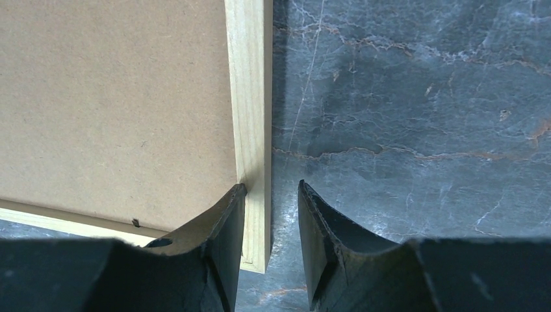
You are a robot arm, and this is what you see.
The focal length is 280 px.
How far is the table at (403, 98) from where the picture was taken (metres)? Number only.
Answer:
0.123
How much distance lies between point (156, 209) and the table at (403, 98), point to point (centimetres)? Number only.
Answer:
16.4
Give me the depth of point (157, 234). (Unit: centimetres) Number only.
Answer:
20.0
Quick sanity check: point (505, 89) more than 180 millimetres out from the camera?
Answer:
No
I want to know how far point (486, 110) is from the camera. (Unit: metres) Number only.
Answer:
0.118
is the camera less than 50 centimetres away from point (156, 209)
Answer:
Yes
